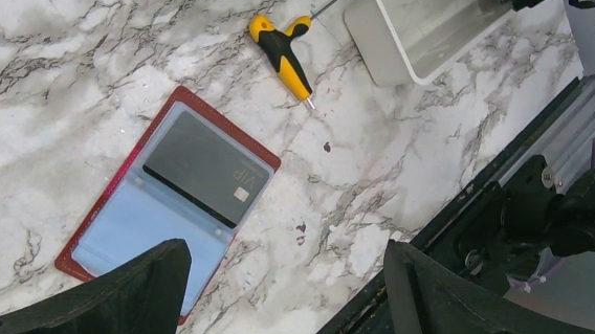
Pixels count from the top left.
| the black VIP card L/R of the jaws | left |
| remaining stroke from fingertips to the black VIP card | 14.2 cm |
